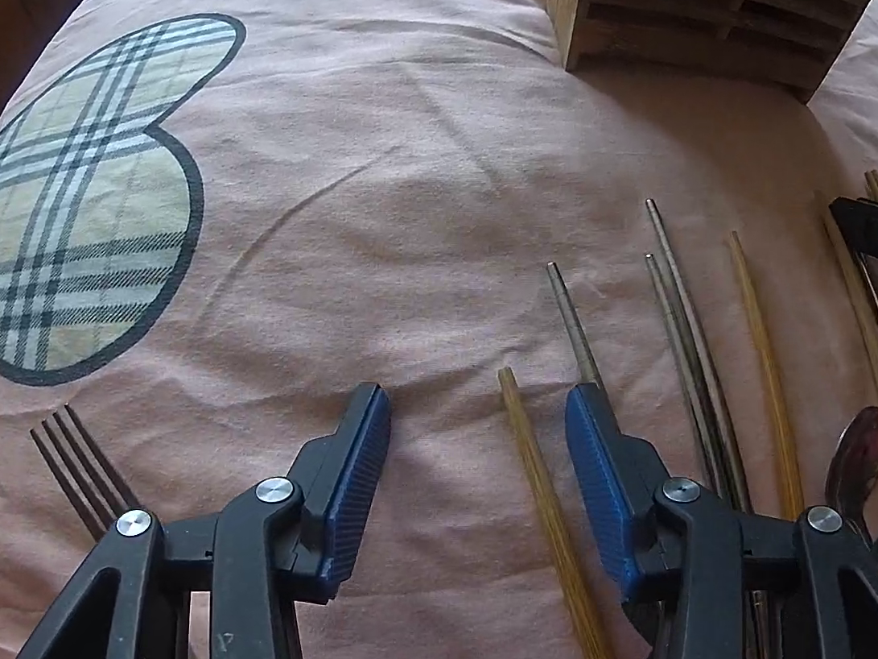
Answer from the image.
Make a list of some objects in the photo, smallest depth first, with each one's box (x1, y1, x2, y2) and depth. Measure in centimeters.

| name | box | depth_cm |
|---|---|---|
| wooden chopstick | [728, 232, 805, 520] | 11.2 |
| metal chopstick | [546, 262, 605, 392] | 13.0 |

